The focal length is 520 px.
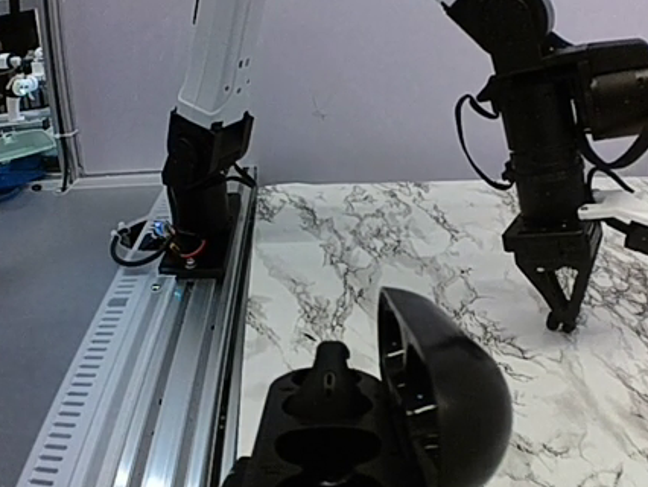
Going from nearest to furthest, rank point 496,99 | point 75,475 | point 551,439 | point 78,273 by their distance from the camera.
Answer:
point 75,475, point 551,439, point 496,99, point 78,273

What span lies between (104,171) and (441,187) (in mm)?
517

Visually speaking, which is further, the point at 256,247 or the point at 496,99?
the point at 256,247

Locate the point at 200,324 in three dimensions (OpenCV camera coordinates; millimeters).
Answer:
(-108, 72, 449)

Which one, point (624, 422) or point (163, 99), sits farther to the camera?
point (163, 99)

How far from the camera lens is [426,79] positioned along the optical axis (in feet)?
2.426

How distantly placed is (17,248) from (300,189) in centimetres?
38.3

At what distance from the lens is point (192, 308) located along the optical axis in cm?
46.9

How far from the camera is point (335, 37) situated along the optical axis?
0.703 metres

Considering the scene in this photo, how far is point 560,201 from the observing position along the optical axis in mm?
362

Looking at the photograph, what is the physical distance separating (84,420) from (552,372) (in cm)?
35.9

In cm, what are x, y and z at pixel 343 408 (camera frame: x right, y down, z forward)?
(0.3, 2.8, 8.7)

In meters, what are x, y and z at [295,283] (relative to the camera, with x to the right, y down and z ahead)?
(-0.027, 0.039, 0.509)

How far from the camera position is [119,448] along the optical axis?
32.1 cm

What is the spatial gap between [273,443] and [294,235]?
1.704ft

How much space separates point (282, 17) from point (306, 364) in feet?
1.632

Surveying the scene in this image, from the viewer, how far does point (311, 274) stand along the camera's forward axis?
0.523 metres

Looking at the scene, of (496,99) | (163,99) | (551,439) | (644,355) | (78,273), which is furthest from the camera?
(163,99)

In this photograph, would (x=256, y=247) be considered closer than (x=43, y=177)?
Yes

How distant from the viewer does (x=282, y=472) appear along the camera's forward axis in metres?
0.072

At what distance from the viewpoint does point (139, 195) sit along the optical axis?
0.705 meters

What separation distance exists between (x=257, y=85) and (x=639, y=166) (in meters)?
0.680

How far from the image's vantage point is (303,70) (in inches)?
28.46
